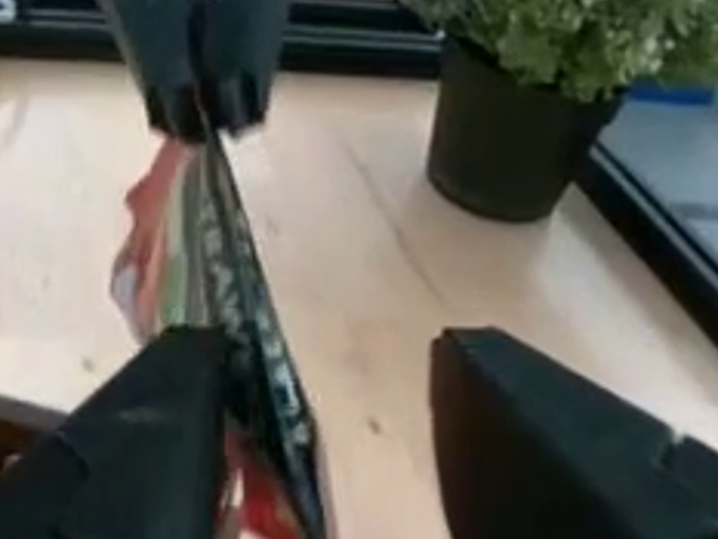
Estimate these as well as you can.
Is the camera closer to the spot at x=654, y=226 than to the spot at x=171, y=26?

no

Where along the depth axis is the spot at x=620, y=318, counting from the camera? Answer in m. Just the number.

0.444

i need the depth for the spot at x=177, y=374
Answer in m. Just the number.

0.088

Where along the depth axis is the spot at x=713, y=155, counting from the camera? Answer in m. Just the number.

2.663

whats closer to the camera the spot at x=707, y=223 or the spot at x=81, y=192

spot at x=81, y=192

